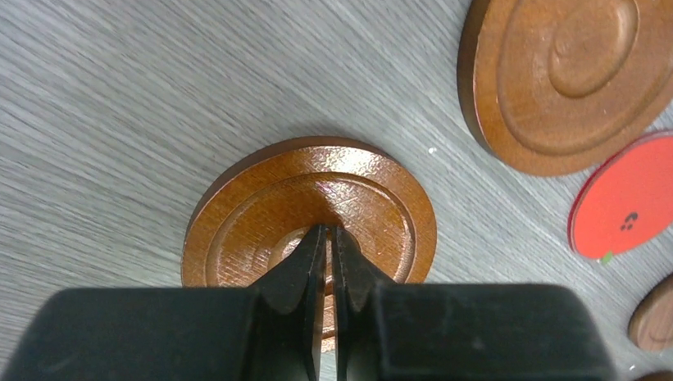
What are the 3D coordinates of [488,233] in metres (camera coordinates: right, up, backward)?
(0.079, -0.022, -0.183)

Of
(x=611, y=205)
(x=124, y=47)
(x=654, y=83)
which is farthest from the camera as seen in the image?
(x=611, y=205)

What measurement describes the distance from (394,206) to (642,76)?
4.78 inches

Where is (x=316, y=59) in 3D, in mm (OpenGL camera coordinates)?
(-7, 45, -122)

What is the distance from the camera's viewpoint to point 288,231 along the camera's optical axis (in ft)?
0.458

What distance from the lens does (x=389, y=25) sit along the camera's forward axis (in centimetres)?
12.3

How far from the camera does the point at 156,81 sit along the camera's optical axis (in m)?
0.112

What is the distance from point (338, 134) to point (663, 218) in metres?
0.214

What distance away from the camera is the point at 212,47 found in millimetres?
112

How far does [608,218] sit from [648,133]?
49mm

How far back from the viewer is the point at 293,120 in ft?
0.425

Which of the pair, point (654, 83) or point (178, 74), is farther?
point (654, 83)

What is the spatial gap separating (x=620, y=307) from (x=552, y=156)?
0.175 meters

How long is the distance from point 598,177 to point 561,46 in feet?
0.268

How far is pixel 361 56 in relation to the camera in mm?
125

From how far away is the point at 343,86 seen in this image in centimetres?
12.9

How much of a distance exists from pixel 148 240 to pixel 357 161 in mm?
86

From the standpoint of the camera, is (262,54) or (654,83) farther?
(654,83)

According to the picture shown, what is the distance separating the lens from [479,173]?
0.535 ft

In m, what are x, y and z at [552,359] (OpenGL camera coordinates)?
(0.019, -0.014, -0.030)

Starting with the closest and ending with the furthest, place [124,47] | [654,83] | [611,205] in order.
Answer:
[124,47], [654,83], [611,205]

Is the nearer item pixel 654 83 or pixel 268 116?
pixel 268 116

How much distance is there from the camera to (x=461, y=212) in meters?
0.171
